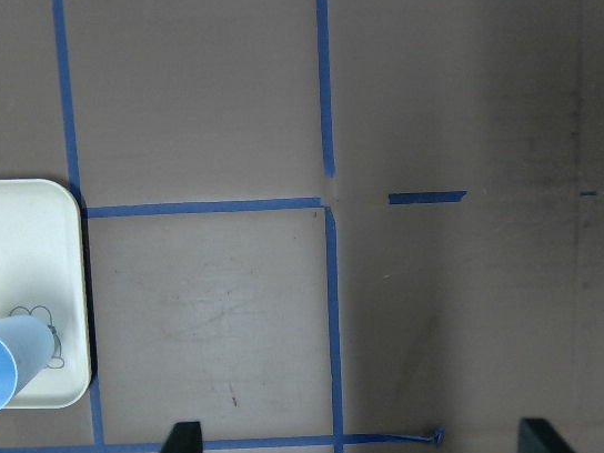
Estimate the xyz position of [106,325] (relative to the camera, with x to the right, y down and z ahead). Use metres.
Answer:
(-0.192, 0.098, 0.510)

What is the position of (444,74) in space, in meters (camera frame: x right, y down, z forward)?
(0.132, -0.141, 0.474)

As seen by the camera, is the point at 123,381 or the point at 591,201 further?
the point at 123,381

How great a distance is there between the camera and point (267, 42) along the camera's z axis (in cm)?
47.8

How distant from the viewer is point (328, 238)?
49.3cm

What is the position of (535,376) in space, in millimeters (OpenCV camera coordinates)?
(233, 150, 498)

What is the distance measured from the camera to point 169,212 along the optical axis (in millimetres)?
497

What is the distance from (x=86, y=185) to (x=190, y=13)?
0.19 m

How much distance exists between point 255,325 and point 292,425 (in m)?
0.11

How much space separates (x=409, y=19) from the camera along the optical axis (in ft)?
1.54

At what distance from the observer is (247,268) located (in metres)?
0.50

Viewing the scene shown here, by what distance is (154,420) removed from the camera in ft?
1.70

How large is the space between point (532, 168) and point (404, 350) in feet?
0.70

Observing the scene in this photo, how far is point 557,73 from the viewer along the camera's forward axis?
469 mm

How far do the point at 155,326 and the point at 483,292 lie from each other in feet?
1.06

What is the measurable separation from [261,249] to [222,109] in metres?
0.14

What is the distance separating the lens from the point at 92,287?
507 millimetres

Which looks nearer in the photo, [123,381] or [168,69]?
[168,69]

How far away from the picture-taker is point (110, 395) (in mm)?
517

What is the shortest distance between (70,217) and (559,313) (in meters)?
0.48
